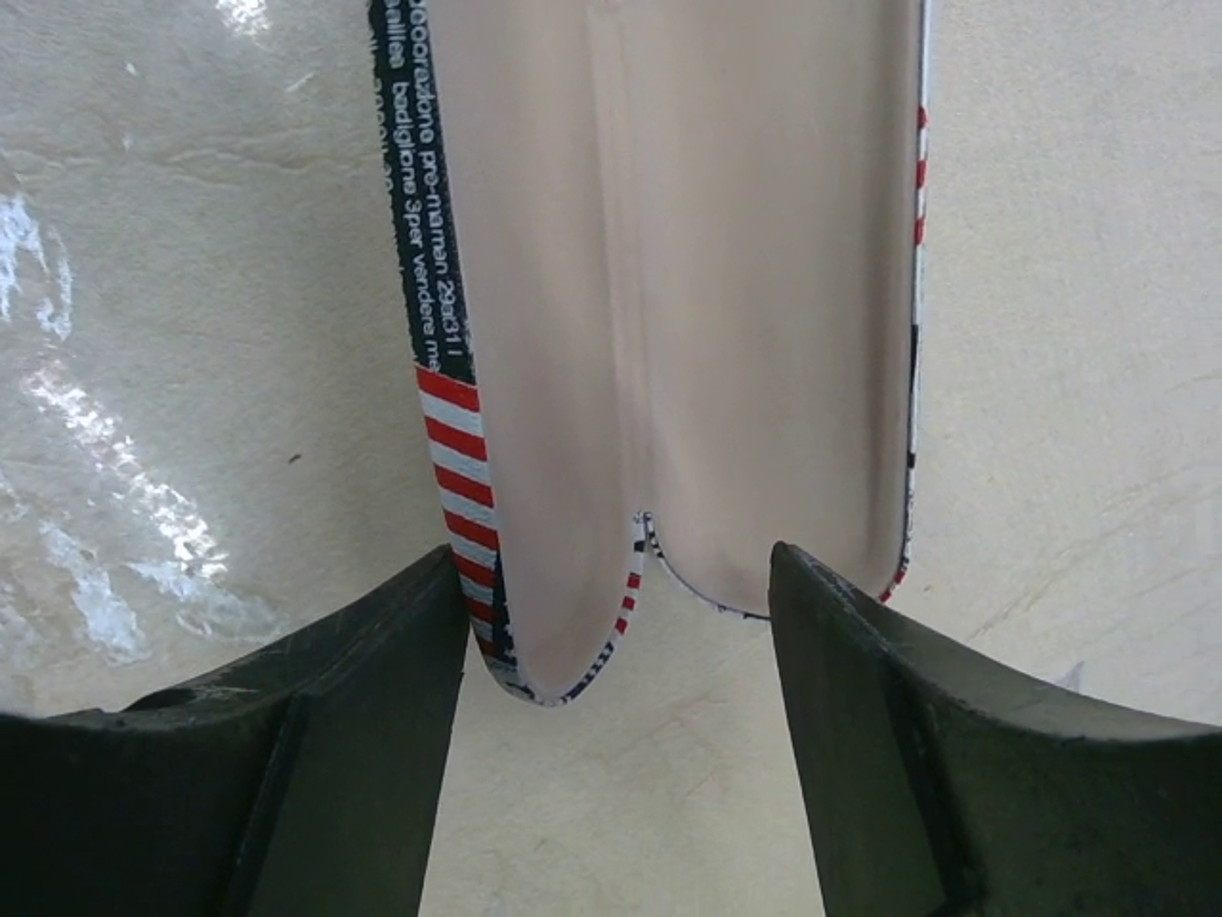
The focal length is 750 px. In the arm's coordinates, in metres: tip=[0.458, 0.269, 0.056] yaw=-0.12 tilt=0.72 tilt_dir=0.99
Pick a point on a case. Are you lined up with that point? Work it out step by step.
Case: pixel (659, 228)
Where the gripper would land, going straight down: (597, 540)
Error right in the picture ≈ 0.023 m
Error up in the picture ≈ 0.066 m
Picture right, in the arm's axes = (cos(yaw), sin(yaw)) = (cos(-0.12), sin(-0.12)) = (0.993, -0.120)
Picture up, in the arm's axes = (-sin(yaw), cos(yaw)) = (0.120, 0.993)
Move = error right × picture right + error up × picture up = 0.023 × (0.993, -0.120) + 0.066 × (0.120, 0.993) = (0.031, 0.063) m
Goal = tip + move = (0.458, 0.269) + (0.031, 0.063) = (0.489, 0.332) m
Distance to move = √(0.031² + 0.063²) = 0.070 m
Lined up (within 0.02 m)? 0.070 ≥ 0.02, so no
